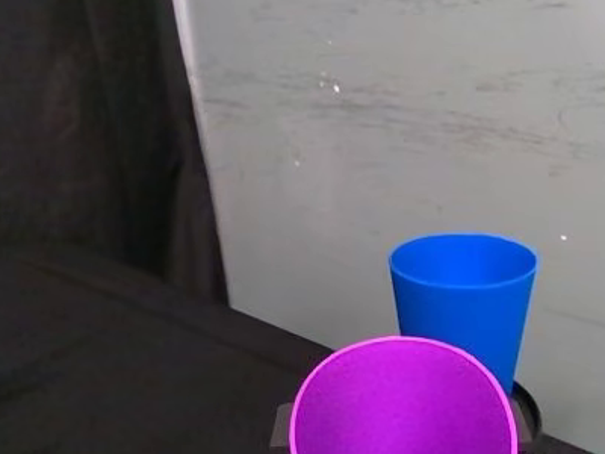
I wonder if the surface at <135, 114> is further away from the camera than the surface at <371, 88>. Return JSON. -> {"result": true}
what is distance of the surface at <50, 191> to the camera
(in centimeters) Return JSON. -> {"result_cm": 88}
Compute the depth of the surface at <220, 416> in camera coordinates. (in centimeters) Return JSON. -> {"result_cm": 45}
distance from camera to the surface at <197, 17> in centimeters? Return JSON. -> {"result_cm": 96}
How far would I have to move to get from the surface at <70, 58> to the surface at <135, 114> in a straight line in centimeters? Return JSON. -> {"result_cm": 12}
